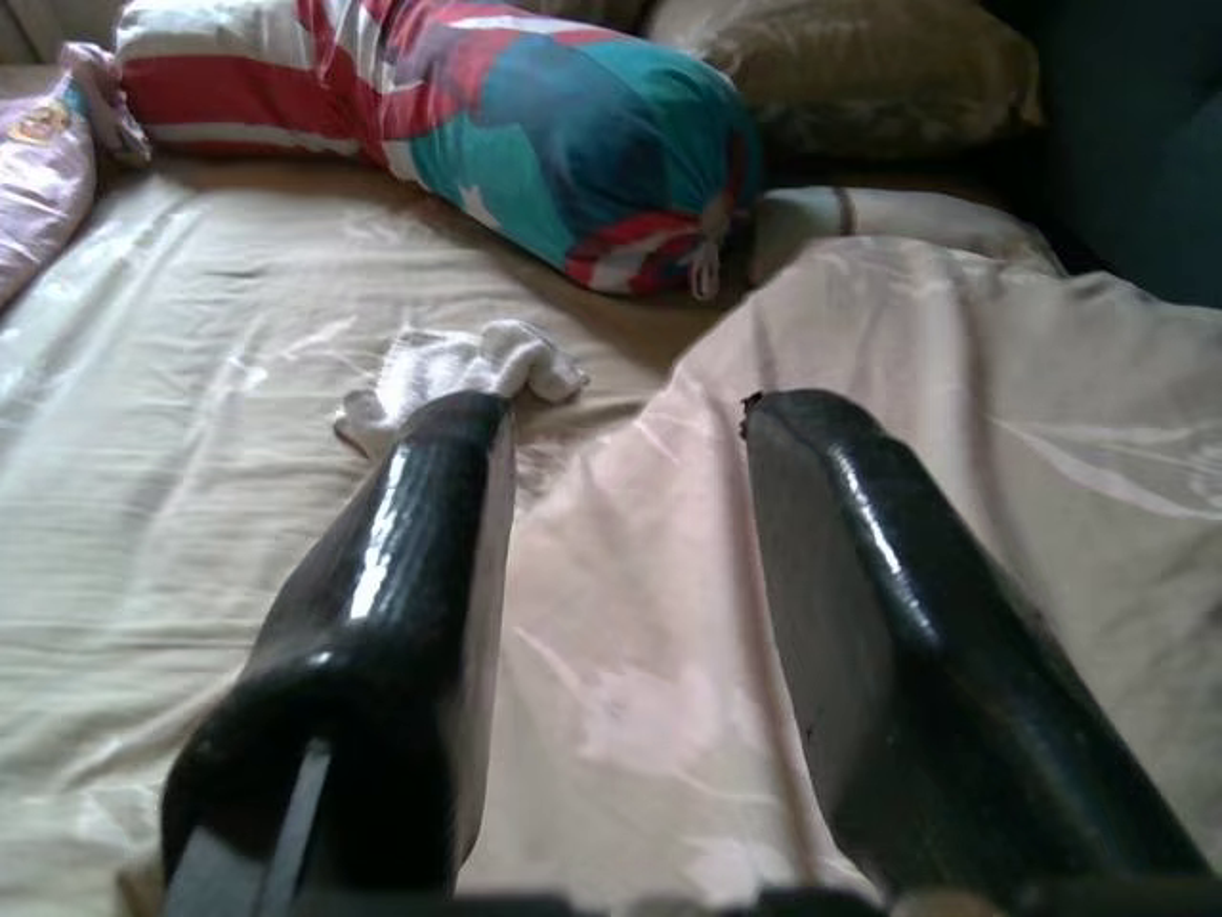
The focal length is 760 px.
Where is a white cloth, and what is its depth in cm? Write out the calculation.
Pixel: (510, 358)
Edges: (341, 411), (554, 344)
Size in the image = sqrt((554 - 341)^2 + (411 - 344)^2) = 223 px
Real size: about 17.6 cm
Depth = focal length * real size / size in the image = 760 * 17.6 / 223 = 60.0 cm
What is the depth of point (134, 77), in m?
0.905
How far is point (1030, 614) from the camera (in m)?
0.062
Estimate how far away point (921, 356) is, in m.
0.463
